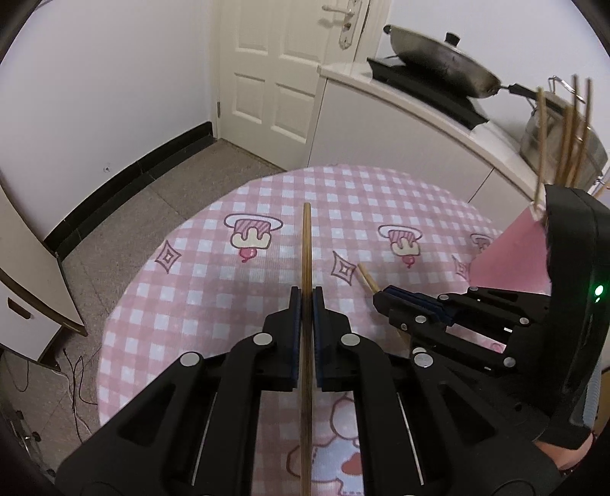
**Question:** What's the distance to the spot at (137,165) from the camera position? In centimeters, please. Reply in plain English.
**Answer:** In this image, the depth of the spot at (137,165) is roughly 108.6 centimeters.

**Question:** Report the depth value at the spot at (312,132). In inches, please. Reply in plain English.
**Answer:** The depth of the spot at (312,132) is 20.4 inches.

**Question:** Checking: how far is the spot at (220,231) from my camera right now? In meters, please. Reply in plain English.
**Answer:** The distance between the lens and the spot at (220,231) is 0.203 meters.

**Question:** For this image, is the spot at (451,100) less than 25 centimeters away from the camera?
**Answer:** no

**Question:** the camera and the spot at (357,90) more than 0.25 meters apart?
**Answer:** yes

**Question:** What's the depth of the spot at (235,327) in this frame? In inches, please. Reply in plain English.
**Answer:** The spot at (235,327) has a depth from the camera of 6.1 inches.

